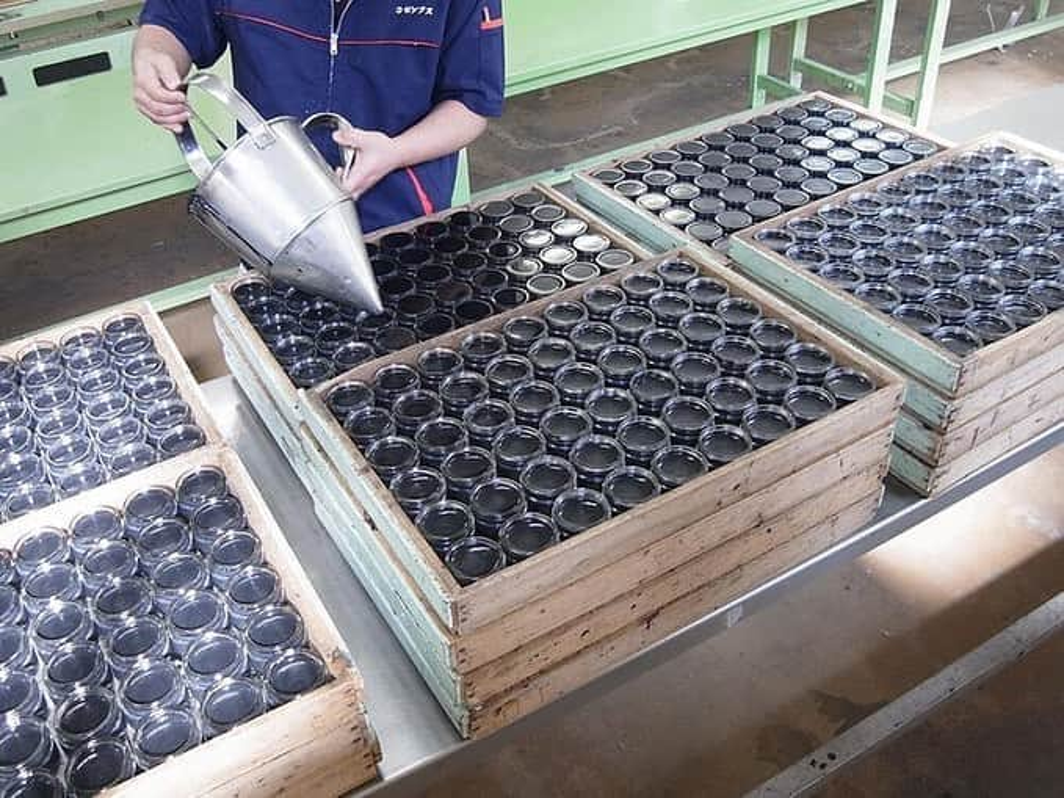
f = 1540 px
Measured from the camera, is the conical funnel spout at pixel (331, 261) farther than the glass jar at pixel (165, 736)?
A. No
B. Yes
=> B. Yes
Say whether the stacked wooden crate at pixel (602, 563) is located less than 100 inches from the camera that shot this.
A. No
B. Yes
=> B. Yes
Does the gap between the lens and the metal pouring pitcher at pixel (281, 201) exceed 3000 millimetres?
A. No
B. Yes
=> A. No
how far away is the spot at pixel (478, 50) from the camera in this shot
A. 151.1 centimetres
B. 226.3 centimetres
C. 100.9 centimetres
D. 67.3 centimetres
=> B. 226.3 centimetres
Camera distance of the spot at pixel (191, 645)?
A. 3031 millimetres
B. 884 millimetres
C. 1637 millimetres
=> C. 1637 millimetres
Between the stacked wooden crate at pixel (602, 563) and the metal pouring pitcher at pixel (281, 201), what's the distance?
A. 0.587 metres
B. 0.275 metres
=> A. 0.587 metres
